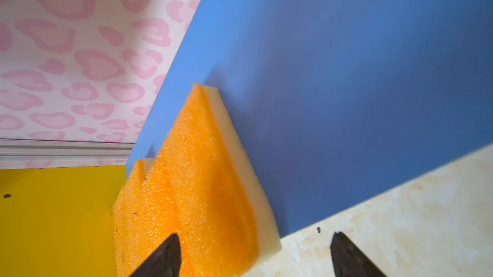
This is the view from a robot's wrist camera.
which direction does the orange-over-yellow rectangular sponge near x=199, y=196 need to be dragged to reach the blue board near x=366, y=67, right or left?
right
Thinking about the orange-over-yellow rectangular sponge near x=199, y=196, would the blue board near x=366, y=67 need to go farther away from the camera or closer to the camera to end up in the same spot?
farther
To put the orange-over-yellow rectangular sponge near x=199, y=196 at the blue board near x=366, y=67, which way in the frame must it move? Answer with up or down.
up
